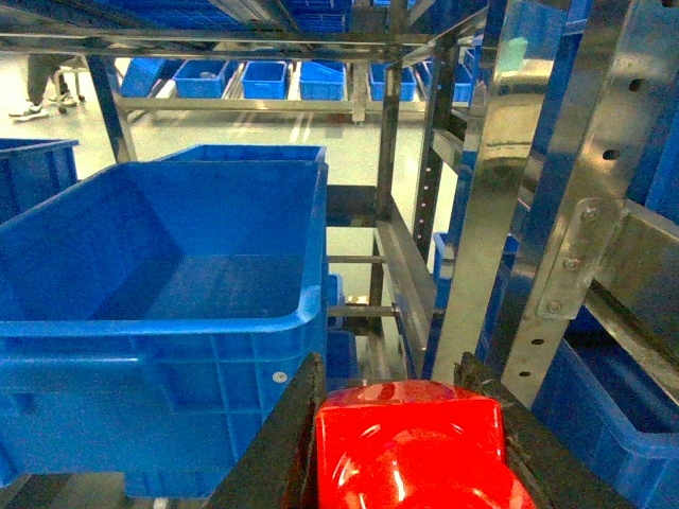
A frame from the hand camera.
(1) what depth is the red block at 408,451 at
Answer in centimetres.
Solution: 6.5 cm from the camera.
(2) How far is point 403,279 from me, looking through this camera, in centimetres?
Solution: I'd say 76.1 cm.
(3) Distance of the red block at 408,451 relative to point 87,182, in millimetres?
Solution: ~619 mm
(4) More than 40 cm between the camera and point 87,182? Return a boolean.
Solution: True
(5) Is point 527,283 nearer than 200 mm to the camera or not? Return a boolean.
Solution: False
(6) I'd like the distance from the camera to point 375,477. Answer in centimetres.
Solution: Point 375,477 sits about 6.5 cm away.
